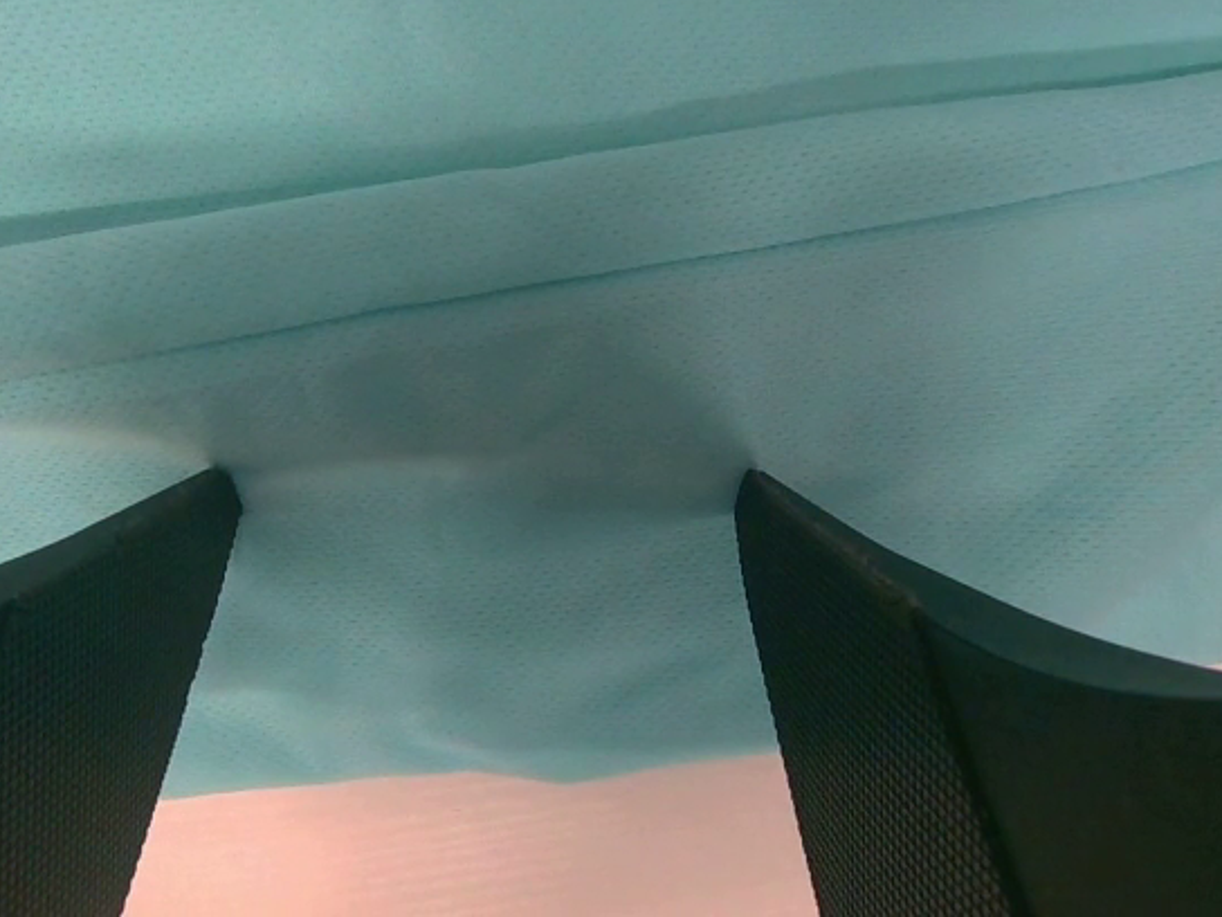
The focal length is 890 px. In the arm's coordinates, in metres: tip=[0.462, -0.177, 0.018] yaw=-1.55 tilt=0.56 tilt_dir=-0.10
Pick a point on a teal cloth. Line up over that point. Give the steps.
Teal cloth: pixel (477, 192)
Spot straight below the gripper: (478, 482)
Offset right in the image ≈ 0.000 m
Offset up in the image ≈ 0.049 m
Image right, in the arm's axes = (cos(yaw), sin(yaw)) = (cos(-1.55), sin(-1.55)) = (0.021, -1.000)
Image up, in the arm's axes = (-sin(yaw), cos(yaw)) = (1.000, 0.021)
Move = offset right × image right + offset up × image up = 0.000 × (0.021, -1.000) + 0.049 × (1.000, 0.021) = (0.049, 0.001) m
Target = tip + move = (0.462, -0.177) + (0.049, 0.001) = (0.511, -0.176) m
Distance to move = √(0.049² + 0.001²) = 0.049 m
Lined up to begin with (within 0.02 m)? 0.049 ≥ 0.02, so no
